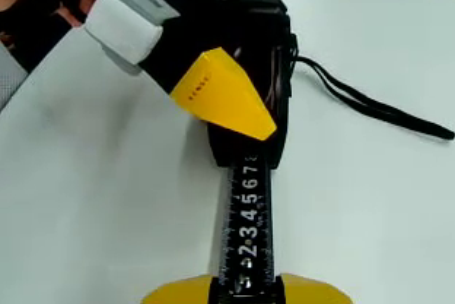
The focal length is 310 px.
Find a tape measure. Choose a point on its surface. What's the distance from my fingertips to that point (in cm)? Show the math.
Where the fingertips would meet: pixel (259, 271), depth ~ 12.5 cm
Tape measure: pixel (247, 257), depth ~ 12.1 cm
Ahead = object depth - fingertip depth = 12.1 - 12.5 = -0.4 cm
Right of the fingertips ~ -0.5 cm
Down from the fingertips ~ -0.9 cm
Distance = sqrt(ahead**2 + right**2 + down**2) = sqrt((-0.4)**2 + (-0.5)**2 + (-0.9)**2) = 1.1 cm
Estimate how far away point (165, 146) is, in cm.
20.3
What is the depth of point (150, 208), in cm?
16.9
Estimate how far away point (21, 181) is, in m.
0.179
